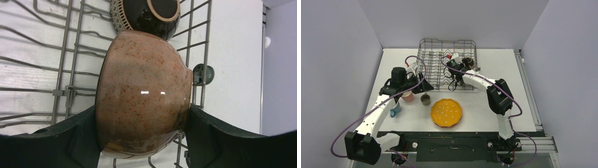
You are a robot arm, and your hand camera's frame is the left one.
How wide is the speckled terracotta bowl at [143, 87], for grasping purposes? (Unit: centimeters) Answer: 6.9 cm
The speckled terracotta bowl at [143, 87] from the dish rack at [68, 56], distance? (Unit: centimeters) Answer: 15.4 cm
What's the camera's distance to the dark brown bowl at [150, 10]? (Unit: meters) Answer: 0.194 m
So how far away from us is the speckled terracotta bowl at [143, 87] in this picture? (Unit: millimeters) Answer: 100 mm
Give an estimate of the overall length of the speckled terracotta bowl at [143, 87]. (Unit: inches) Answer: 3.9 in
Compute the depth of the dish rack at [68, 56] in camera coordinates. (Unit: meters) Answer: 0.206 m
